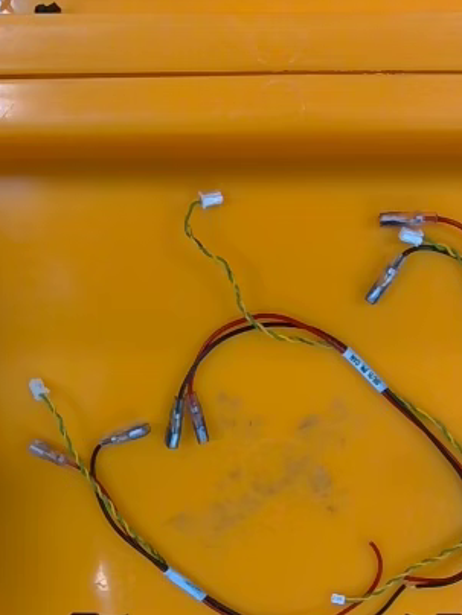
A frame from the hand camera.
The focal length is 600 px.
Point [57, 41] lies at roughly 168 millimeters from the camera.
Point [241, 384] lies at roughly 251 millimeters from the camera.
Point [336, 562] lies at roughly 266 millimeters from the camera.
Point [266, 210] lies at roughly 235 millimeters from the camera.
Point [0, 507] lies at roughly 271 millimeters from the camera.
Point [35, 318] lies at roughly 251 millimeters from the camera.
